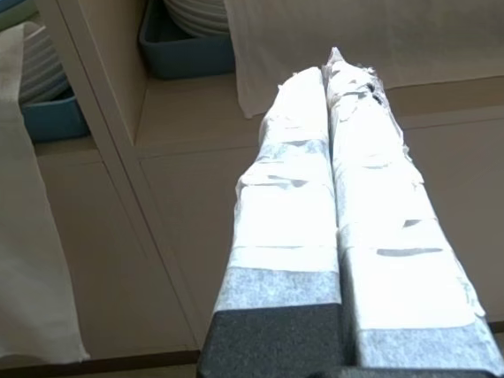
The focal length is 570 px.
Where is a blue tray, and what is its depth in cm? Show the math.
Location: (184, 56)
Edge pixels: (141, 23), (218, 74)
Size in pixels = sqrt((218 - 141)^2 + (74 - 23)^2) = 92 px
Physical size ≈ 8.4 cm
Distance = focal length * physical size / size in pixels = 570 * 8.4 / 92 = 52.0 cm
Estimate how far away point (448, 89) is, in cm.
48.1
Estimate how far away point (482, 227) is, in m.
0.554
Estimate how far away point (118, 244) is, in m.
0.551
